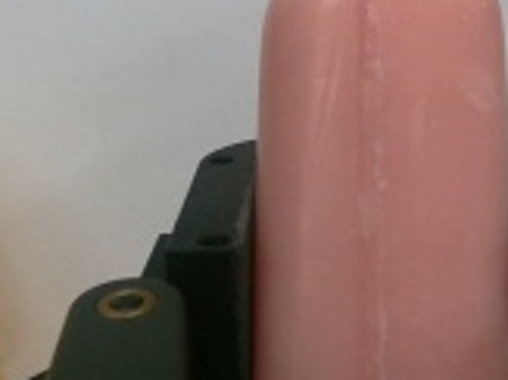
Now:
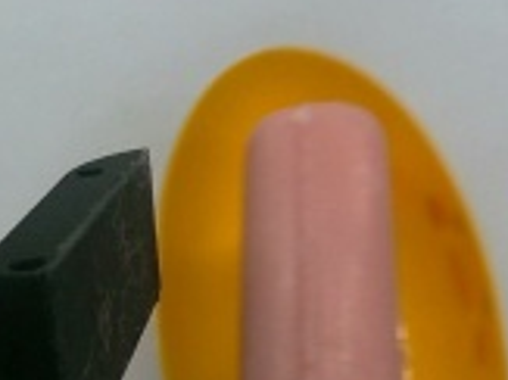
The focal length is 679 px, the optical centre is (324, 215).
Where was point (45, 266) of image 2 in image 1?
on the gripper
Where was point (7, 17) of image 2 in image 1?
out of view
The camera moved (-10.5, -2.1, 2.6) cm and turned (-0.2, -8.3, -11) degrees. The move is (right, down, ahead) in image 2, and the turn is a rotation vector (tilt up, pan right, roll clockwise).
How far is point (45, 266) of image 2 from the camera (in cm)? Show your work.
Same point in image 1: it moves with the camera, so can't triangulate
Depth by eye ≈ 7.4 cm
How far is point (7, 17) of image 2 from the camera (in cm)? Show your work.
Same point in image 1: out of view, so can't triangulate
Depth by eye ≈ 23.6 cm
